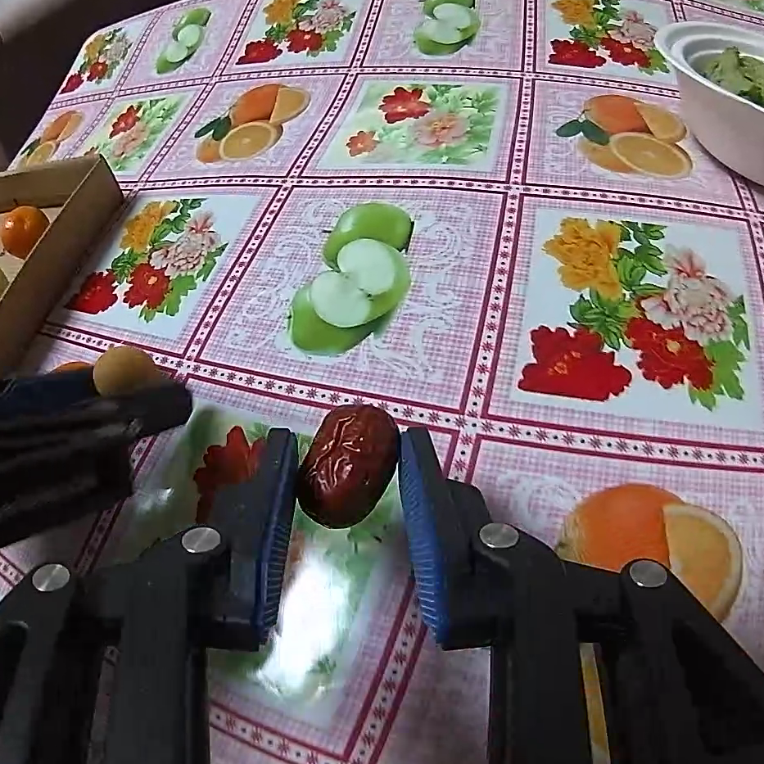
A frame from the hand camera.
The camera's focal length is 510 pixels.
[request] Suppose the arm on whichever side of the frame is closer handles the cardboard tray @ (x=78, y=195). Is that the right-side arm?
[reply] no
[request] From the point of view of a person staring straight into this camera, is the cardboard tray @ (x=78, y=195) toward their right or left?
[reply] right
